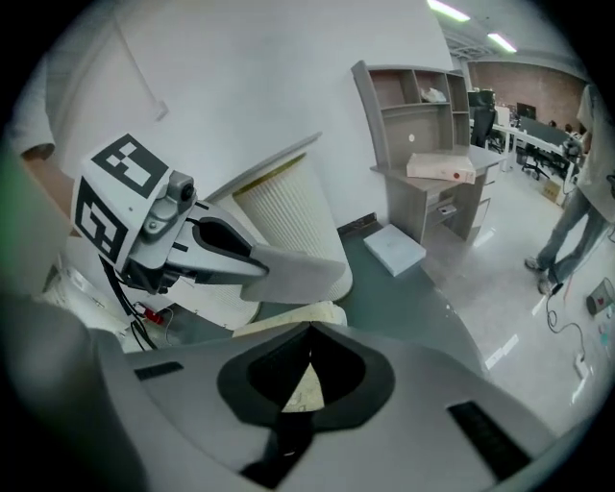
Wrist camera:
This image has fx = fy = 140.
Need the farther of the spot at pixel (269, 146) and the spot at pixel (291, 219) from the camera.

spot at pixel (269, 146)

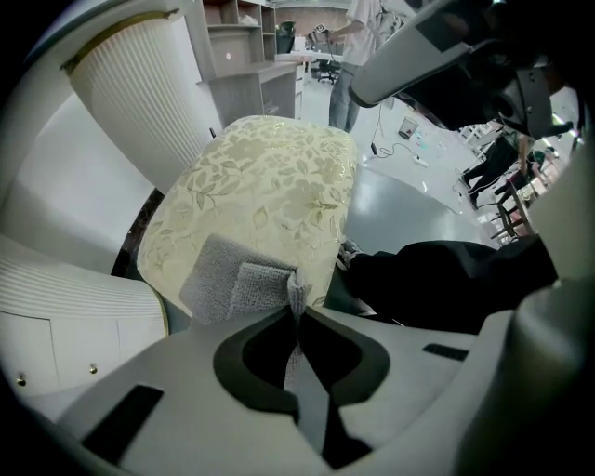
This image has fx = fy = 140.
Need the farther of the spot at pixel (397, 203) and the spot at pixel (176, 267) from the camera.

spot at pixel (397, 203)

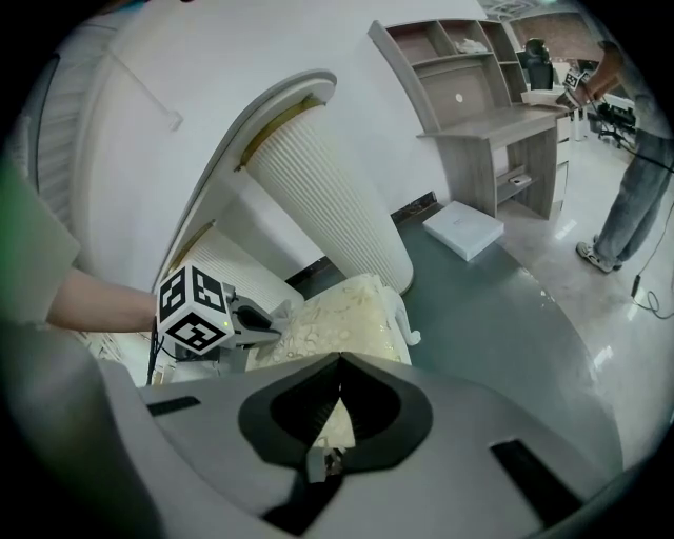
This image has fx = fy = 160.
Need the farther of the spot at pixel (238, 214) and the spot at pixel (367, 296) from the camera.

spot at pixel (238, 214)

